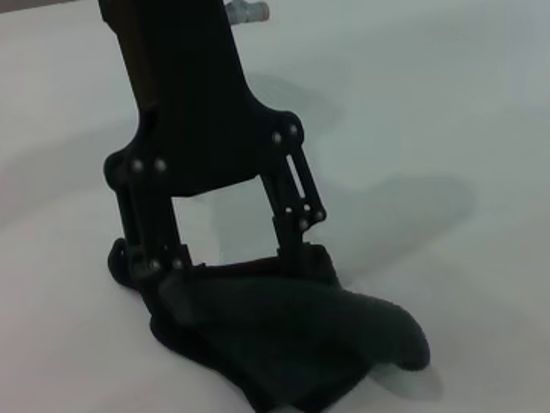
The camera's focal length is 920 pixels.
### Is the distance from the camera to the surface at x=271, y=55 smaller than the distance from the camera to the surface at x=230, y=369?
no

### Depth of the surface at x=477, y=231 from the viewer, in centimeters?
48.1 cm

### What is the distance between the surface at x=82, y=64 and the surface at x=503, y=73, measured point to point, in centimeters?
29.2 cm

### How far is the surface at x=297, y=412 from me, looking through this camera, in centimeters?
39.1 cm

